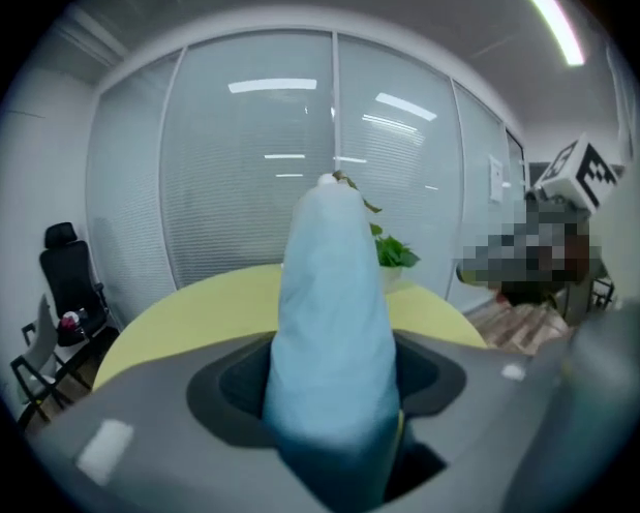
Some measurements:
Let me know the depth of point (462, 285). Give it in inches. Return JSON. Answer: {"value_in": 48.8}
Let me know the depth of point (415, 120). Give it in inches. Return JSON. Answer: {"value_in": 30.1}
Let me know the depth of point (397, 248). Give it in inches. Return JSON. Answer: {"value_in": 18.6}
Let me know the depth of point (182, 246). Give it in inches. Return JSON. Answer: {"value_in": 30.8}
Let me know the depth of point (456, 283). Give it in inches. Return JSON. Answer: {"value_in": 47.6}
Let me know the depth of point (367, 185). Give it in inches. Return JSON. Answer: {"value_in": 33.8}
